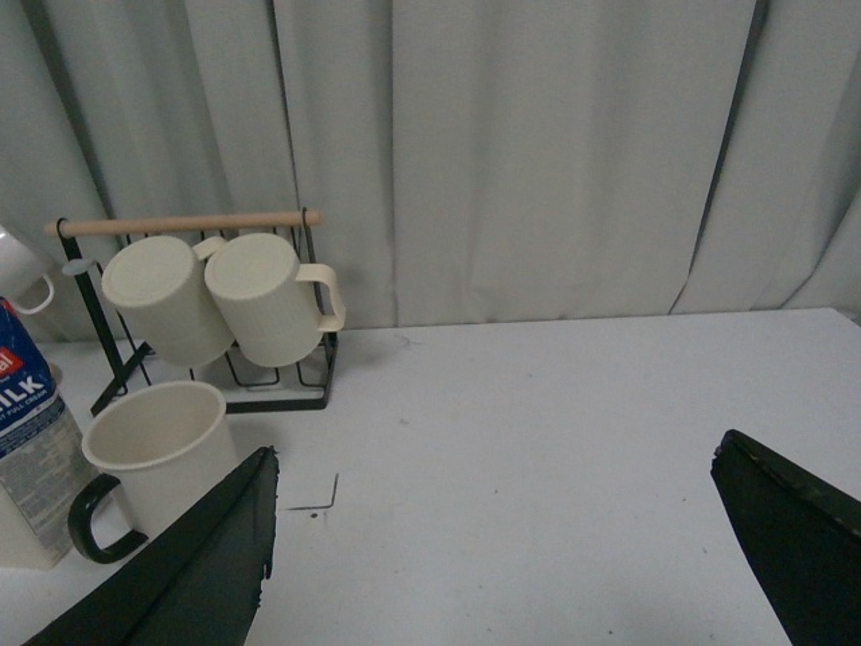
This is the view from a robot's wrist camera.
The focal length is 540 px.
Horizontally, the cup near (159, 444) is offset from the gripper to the left.
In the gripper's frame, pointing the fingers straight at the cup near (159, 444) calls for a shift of 0.23 m left and 0.22 m down.
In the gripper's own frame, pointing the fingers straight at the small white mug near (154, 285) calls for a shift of 0.23 m left and 0.11 m down.
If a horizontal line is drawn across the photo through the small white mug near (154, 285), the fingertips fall below it.
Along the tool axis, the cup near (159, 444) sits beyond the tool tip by 0.24 m.
